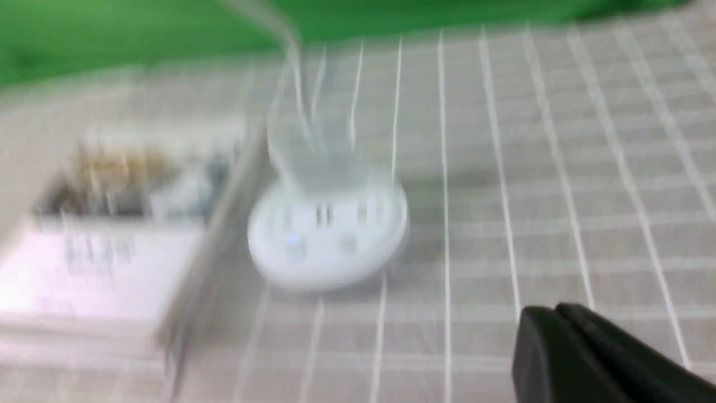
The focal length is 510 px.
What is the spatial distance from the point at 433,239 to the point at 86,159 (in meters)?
0.307

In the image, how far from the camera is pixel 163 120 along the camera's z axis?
0.507 meters

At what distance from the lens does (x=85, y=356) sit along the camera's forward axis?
362 millimetres

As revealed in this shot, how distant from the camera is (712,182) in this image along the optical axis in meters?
0.370

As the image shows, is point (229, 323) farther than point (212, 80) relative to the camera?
No

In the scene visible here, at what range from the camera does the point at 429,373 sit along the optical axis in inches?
12.73

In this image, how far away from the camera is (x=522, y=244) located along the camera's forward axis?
0.365 m

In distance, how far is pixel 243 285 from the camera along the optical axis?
1.247 ft

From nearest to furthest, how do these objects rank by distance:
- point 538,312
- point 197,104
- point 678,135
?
point 538,312 → point 678,135 → point 197,104

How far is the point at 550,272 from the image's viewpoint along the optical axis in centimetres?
34.9

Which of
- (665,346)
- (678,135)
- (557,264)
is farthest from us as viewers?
(678,135)

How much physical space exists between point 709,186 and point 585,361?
1.157 ft

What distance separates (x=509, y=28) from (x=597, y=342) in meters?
0.470

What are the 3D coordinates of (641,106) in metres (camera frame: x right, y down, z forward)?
(0.236, -0.084, 0.424)

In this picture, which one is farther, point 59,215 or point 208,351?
point 59,215

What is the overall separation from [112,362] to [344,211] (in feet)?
0.641

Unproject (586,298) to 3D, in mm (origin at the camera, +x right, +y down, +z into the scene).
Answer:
(151, 60, 336)

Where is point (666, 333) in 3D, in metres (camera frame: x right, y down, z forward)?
(0.191, 0.079, 0.315)

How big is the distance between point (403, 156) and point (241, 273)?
0.165 metres

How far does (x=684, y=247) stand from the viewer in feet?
1.133

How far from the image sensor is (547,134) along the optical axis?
42.2 centimetres

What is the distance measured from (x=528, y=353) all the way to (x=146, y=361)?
31.6 centimetres

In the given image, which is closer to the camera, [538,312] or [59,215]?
[538,312]
